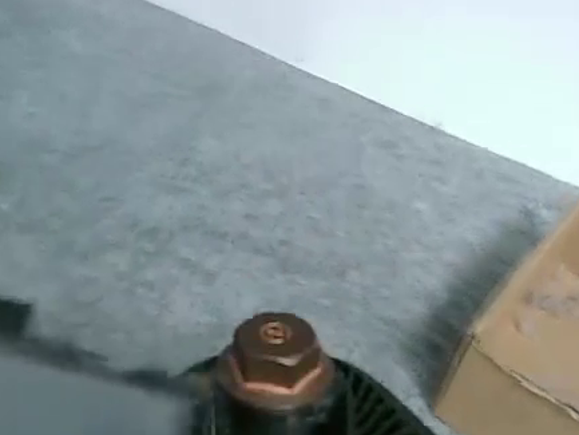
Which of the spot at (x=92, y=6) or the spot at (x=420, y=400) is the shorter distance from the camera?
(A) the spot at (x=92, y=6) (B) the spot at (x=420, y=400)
B
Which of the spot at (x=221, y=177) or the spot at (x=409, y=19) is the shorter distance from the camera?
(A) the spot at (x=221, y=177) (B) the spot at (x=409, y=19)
A
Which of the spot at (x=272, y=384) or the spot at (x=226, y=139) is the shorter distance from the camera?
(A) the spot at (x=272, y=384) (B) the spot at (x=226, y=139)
A
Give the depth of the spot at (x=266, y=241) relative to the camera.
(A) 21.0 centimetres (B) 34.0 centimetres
B
